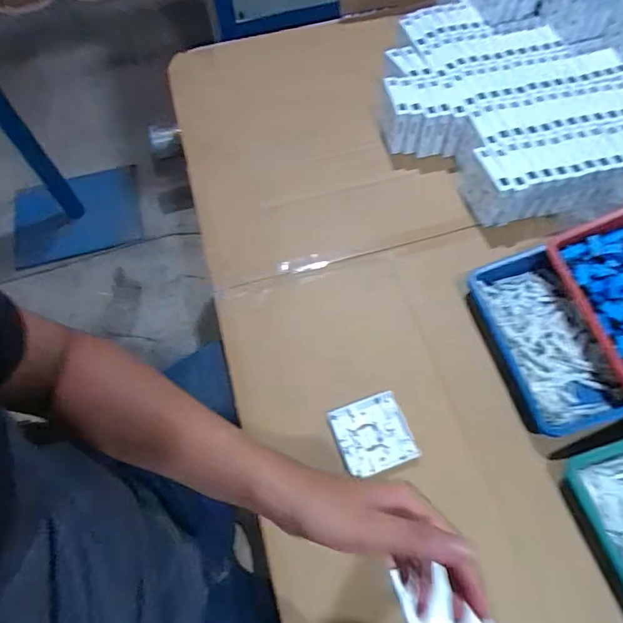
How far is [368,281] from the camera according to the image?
2.176 ft

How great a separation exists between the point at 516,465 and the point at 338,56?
32.06 inches

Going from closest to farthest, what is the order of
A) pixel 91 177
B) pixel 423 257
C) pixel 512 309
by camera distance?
1. pixel 512 309
2. pixel 423 257
3. pixel 91 177

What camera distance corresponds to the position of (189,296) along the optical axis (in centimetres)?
150.7

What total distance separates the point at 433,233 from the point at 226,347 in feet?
1.18

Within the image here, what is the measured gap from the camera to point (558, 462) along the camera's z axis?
0.54 meters

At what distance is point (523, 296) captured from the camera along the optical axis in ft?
2.04

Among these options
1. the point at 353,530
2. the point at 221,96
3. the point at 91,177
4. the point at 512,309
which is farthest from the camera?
the point at 91,177

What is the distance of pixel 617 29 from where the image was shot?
72.5 cm

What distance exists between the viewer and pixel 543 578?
1.642ft

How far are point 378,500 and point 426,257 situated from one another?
446 millimetres

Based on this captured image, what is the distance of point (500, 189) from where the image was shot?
25.00 inches

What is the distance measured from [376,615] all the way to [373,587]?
0.082 ft

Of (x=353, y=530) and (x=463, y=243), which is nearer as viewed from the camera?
(x=353, y=530)

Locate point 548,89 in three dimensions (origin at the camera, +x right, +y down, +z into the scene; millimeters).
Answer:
(378, -354, 720)

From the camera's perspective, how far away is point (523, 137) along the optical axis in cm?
67.5

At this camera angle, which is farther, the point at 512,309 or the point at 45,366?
the point at 512,309

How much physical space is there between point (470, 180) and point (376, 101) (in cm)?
24.6

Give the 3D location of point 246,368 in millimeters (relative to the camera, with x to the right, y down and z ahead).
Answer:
(-87, 76, 605)

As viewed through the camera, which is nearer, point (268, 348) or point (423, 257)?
point (268, 348)

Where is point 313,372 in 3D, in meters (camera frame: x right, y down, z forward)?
(0.002, 0.082, 0.607)

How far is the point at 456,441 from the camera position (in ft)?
1.88

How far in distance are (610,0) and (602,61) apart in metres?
0.08
